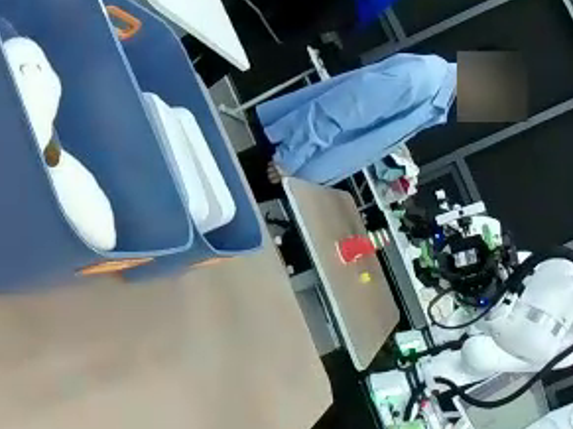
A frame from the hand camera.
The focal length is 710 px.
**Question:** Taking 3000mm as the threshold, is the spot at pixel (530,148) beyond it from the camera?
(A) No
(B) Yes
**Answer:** (B)

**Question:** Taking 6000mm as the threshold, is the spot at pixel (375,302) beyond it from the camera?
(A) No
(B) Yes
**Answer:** (A)

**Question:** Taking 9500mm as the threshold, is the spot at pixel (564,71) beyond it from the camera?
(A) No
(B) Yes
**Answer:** (A)

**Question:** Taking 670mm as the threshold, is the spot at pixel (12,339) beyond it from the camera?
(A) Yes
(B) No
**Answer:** (B)

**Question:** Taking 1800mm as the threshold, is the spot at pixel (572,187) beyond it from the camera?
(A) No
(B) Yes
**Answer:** (B)

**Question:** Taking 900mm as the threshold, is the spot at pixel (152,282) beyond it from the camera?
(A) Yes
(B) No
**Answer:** (B)

